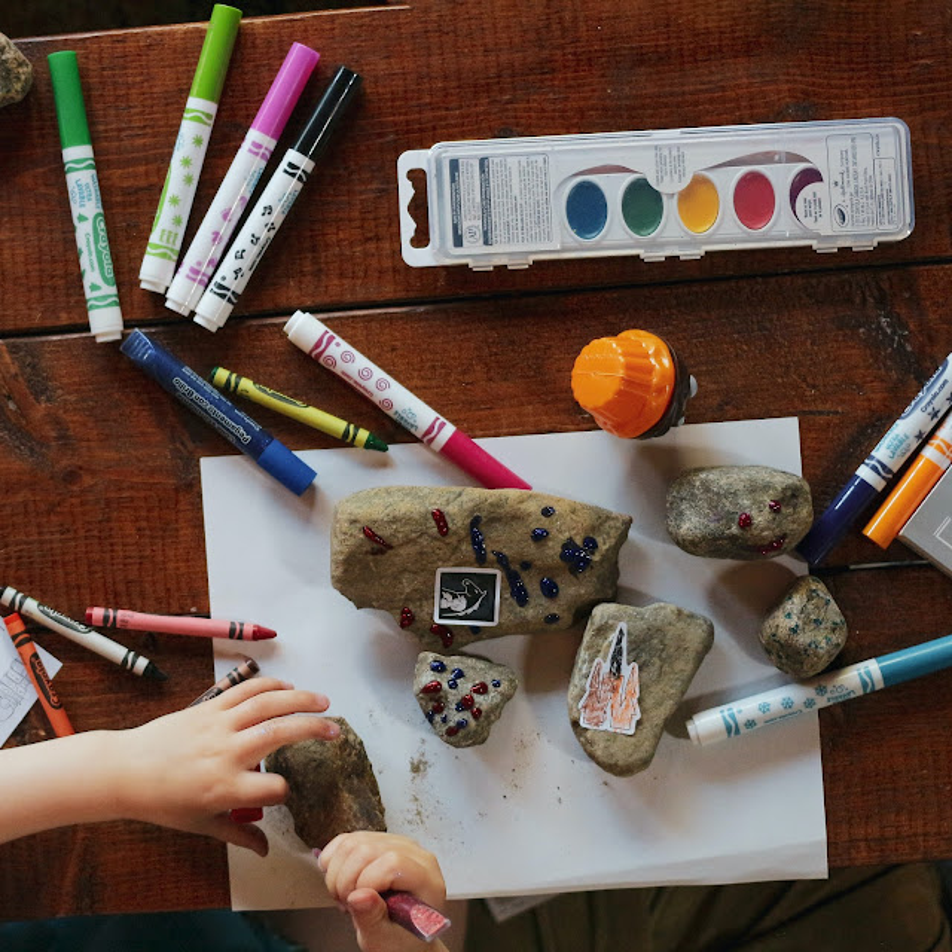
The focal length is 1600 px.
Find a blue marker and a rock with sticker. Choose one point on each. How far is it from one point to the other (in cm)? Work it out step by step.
Blue marker: pixel (217, 412), depth ≈ 72.9 cm
Rock with sticker: pixel (473, 561), depth ≈ 72.3 cm
Offset in the image plane ≈ 13.5 cm
Depth offset = 72.9 - 72.3 = 0.6 cm
Distance = sqrt(offset in the image plane^2 + depth offset^2) = sqrt(13.5^2 + 0.6^2) = 13.5 cm
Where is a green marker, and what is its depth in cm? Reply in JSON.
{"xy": [85, 200], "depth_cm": 73.1}
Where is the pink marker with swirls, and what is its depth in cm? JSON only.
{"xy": [397, 400], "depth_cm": 72.9}
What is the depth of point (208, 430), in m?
0.74
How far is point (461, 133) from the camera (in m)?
0.73
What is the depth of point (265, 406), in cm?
73.9
